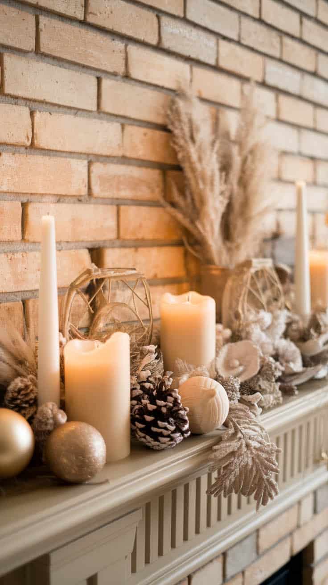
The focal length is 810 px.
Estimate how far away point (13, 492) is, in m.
0.91
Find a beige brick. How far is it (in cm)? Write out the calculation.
Location: (71, 221)
Opposite edges: (24, 219), (116, 223)
Apparent span = sqrt((116 - 24)^2 + (223 - 219)^2) = 92 px
Real span: about 13.8 cm
Distance from the camera = focal length * real span / apparent span = 810 * 13.8 / 92 = 121.5 cm
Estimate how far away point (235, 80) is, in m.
1.53
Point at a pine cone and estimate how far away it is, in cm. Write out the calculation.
Location: (157, 412)
Opposite edges: (145, 370), (167, 447)
Apparent span = sqrt((167 - 145)^2 + (447 - 370)^2) = 80 px
Real span: about 9.9 cm
Distance from the camera = focal length * real span / apparent span = 810 * 9.9 / 80 = 100.2 cm
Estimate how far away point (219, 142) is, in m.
1.48
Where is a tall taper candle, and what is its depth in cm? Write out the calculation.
Location: (48, 317)
Opposite edges: (48, 215), (48, 401)
Apparent span = 401 - 215 = 186 px
Real span: about 22.5 cm
Distance from the camera = focal length * real span / apparent span = 810 * 22.5 / 186 = 98.0 cm
